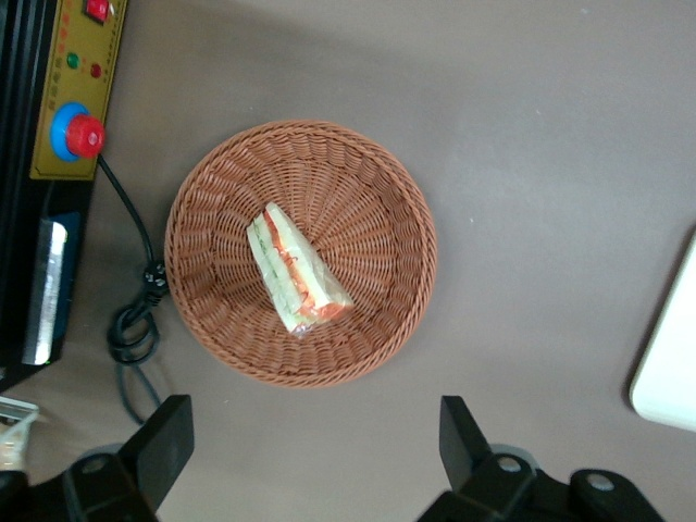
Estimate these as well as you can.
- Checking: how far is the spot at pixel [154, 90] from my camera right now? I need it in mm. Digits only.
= 472
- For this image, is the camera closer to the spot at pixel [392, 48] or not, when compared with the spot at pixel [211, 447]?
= Yes.
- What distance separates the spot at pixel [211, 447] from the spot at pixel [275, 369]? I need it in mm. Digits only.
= 171
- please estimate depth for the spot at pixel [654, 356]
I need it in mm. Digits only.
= 524
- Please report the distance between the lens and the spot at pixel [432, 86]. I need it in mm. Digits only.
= 472
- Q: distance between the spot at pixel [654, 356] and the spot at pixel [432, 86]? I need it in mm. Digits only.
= 429
